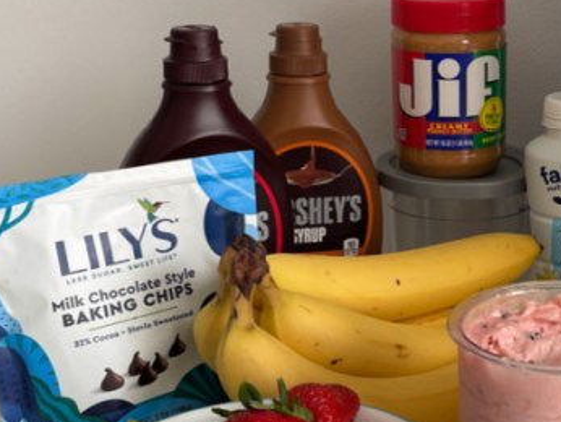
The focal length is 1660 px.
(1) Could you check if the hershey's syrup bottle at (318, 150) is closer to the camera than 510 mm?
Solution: No.
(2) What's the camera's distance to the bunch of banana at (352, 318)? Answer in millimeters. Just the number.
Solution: 858
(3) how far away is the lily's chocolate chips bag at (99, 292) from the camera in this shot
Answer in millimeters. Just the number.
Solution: 835
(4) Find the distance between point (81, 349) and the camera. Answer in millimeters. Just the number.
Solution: 832
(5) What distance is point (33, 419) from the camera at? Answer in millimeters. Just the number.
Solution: 824
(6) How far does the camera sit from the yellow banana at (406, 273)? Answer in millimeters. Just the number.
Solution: 907
